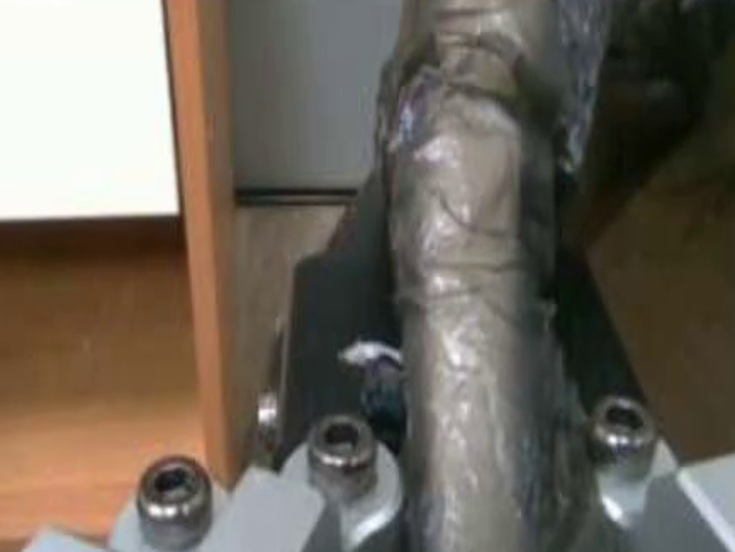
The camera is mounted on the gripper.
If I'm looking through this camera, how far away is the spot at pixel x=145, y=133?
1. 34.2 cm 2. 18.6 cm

1

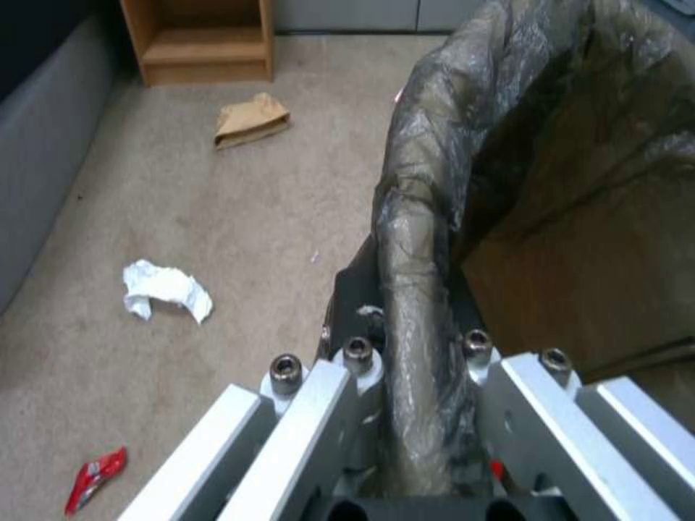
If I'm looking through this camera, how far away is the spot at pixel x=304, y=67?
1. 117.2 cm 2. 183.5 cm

1

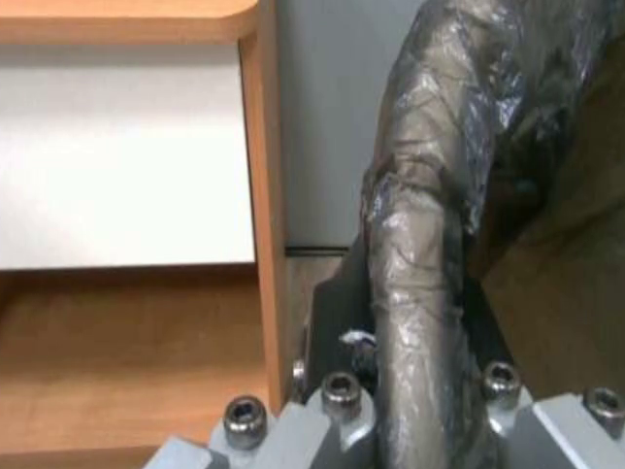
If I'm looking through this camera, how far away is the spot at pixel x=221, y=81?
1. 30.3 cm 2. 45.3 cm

1

